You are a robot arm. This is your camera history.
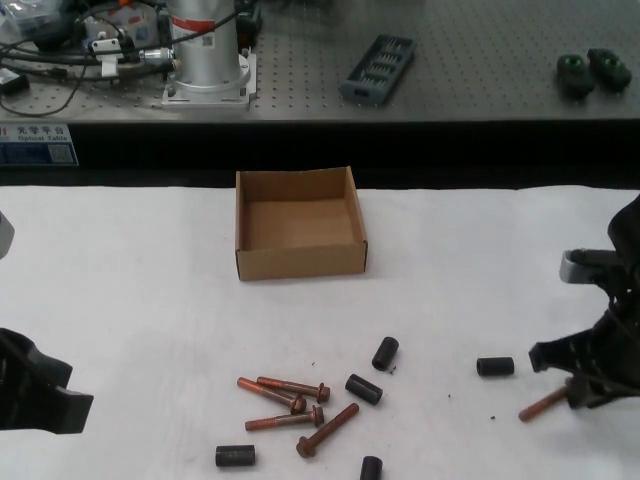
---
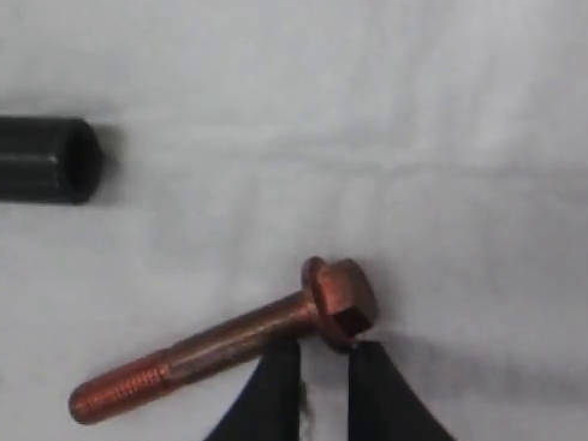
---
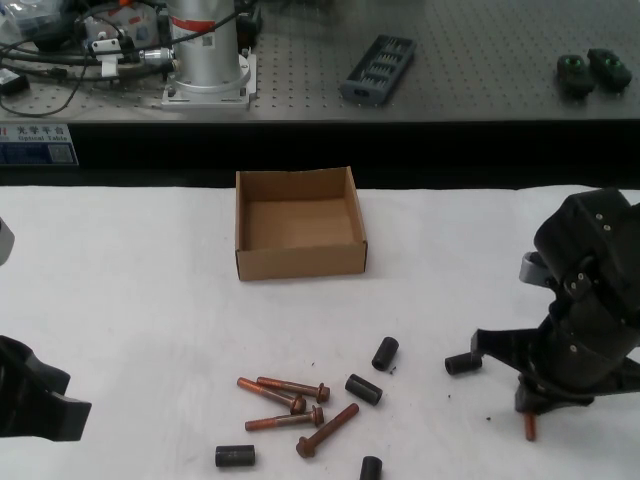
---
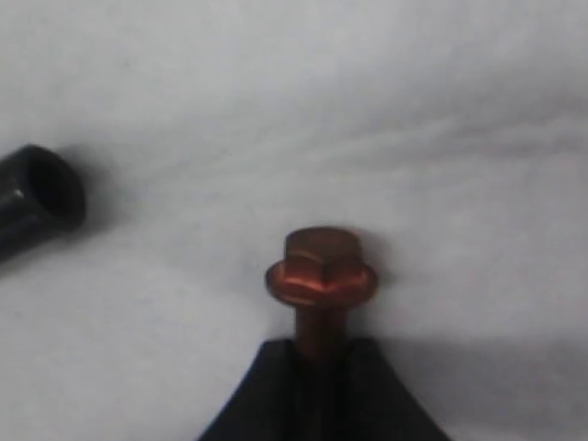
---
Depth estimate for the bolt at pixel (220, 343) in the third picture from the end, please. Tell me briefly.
12.9 centimeters.
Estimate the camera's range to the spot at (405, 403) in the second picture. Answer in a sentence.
The camera is 8.7 centimeters from the spot at (405, 403) in the second picture.
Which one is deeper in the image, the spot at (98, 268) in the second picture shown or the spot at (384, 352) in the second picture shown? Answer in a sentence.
It would be the spot at (98, 268) in the second picture shown.
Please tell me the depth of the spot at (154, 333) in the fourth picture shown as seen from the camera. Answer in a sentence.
I'd say 12.1 centimeters.
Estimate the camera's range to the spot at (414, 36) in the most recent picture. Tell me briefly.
10.1 centimeters, roughly.
